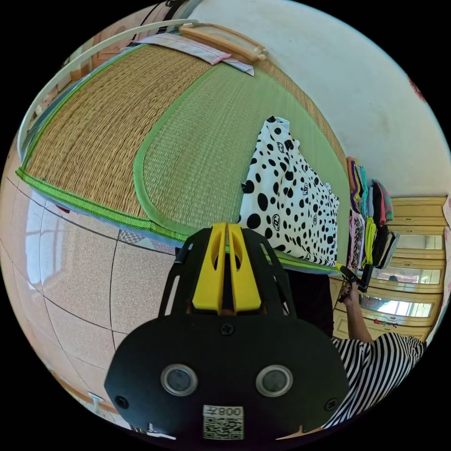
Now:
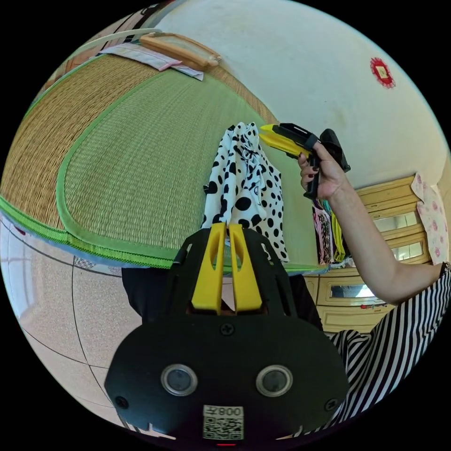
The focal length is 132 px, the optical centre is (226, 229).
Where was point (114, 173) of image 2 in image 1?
[192, 171]
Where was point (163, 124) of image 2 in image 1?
[228, 125]
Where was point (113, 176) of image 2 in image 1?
[191, 174]
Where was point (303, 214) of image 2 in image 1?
[340, 217]
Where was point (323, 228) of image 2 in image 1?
[357, 232]
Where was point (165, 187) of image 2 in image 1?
[234, 187]
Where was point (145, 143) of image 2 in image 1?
[215, 144]
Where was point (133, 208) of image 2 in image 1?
[209, 203]
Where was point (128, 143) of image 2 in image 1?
[200, 143]
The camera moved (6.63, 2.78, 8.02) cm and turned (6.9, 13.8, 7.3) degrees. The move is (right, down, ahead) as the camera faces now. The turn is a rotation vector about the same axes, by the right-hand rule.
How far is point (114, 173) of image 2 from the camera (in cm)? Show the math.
Match in image 1: (192, 171)
Lens distortion: too large to triangulate
Depth ≈ 20.2 cm
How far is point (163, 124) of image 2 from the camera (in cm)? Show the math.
Match in image 1: (228, 125)
Lens distortion: too large to triangulate
Depth ≈ 29.0 cm
